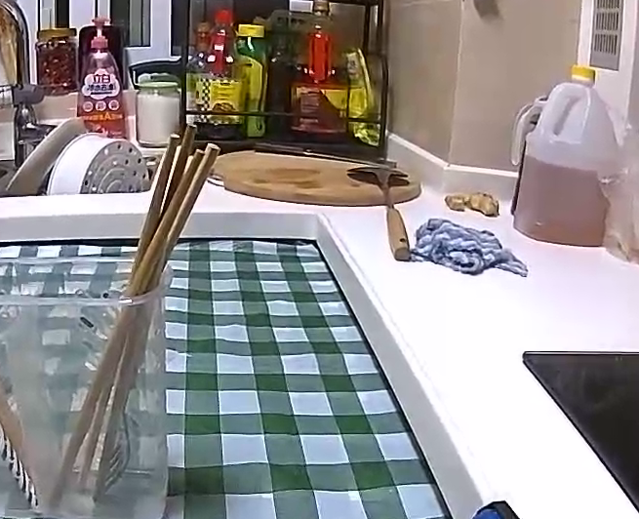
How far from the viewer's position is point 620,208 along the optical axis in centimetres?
77.3

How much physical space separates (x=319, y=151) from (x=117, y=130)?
1.430 ft

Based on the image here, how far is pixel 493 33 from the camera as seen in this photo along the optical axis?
2.837 feet

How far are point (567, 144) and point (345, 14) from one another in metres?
0.649

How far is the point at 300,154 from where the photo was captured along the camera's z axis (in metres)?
1.109

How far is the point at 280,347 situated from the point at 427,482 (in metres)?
0.210

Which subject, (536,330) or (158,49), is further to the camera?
(158,49)

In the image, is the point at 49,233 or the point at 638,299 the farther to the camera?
the point at 49,233

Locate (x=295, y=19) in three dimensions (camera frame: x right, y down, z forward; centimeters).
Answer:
(-3.7, -51.3, 120.4)

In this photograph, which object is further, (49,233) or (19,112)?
(19,112)

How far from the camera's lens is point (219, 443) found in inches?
16.00

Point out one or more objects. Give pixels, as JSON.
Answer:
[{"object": "clear container", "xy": [39, 394]}]

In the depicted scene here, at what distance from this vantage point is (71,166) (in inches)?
34.48

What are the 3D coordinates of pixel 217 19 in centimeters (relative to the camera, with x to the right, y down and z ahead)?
(-18.6, -48.2, 111.6)

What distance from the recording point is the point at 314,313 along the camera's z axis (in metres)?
0.628

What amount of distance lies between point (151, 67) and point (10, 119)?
1.106ft

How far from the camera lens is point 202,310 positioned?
0.607 m

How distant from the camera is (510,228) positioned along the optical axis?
32.83 inches
